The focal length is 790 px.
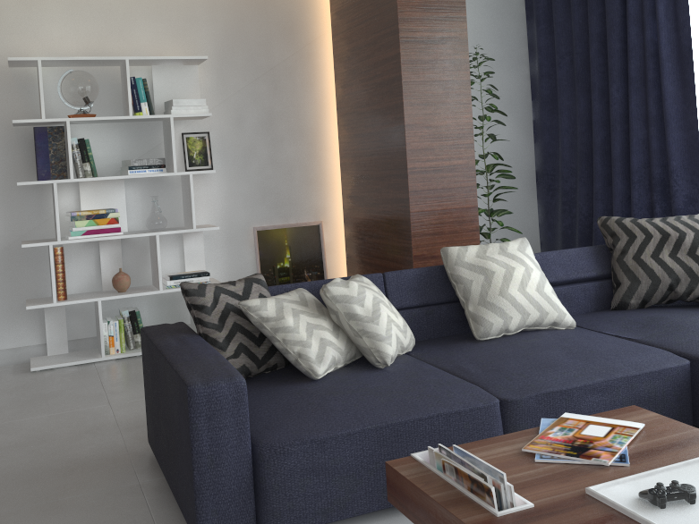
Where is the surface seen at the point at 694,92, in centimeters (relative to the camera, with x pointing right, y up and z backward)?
(204, 100, -456)

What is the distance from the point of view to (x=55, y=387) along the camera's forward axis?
14.1ft

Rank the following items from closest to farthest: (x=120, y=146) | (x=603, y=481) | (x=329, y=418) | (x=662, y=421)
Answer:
(x=603, y=481) → (x=662, y=421) → (x=329, y=418) → (x=120, y=146)

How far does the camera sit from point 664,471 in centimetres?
186

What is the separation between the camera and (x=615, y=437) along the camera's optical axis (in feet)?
6.78

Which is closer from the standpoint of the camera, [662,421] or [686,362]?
[662,421]

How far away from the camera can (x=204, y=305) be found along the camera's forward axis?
2946mm

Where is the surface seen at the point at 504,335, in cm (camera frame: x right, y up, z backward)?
(66, -31, -339)

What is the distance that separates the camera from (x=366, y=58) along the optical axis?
4.86m

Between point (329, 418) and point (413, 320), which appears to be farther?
point (413, 320)

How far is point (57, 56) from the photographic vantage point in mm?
4818

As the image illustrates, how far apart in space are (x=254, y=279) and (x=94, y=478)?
3.04 feet

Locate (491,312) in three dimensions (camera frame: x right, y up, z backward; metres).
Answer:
(0.59, -0.21, -3.33)

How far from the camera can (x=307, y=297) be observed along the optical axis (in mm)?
3165

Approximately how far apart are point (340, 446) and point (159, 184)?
10.3 ft

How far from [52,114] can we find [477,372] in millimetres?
3272

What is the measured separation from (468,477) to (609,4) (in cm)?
413

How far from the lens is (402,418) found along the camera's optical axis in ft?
8.22

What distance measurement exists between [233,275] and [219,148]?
2.82ft

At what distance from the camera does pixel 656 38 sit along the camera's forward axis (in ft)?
15.8

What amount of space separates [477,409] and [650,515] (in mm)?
954

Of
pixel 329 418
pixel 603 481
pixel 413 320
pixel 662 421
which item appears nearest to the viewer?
pixel 603 481

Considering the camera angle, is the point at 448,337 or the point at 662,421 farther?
the point at 448,337
